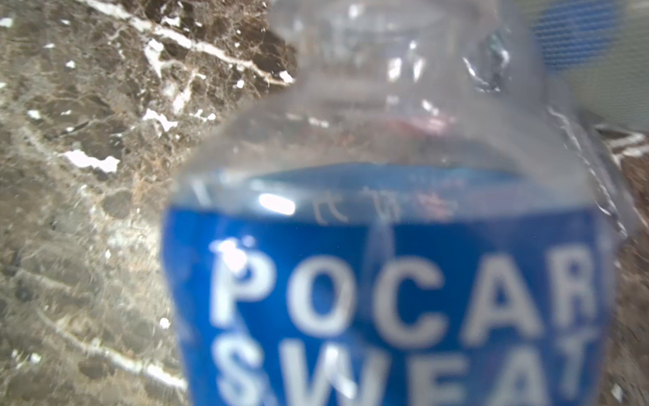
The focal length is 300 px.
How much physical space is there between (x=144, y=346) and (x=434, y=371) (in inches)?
6.35

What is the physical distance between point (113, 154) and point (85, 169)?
0.017 m

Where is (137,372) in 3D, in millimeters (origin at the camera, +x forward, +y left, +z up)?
(176, 103, -88)

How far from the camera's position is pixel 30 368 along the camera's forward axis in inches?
7.13

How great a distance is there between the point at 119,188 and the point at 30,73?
0.273 feet

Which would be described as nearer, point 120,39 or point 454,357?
point 454,357

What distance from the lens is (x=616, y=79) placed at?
0.388 feet

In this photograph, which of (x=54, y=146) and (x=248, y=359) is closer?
(x=248, y=359)

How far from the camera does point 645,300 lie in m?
0.154

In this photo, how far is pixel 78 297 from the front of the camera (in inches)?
7.16

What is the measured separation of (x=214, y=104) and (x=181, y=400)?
15.7cm

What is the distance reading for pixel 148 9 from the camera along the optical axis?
19.0 cm

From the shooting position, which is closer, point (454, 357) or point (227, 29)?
point (454, 357)

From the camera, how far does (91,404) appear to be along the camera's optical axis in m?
0.177

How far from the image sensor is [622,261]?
0.157 metres

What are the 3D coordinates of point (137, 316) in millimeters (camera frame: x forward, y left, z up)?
(178, 103, -60)

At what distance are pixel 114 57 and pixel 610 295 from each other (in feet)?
1.047

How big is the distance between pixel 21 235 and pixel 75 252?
0.032 m

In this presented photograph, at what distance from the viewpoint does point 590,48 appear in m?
0.115

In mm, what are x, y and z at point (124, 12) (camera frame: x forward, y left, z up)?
(191, 117, 106)

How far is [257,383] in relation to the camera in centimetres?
8.3
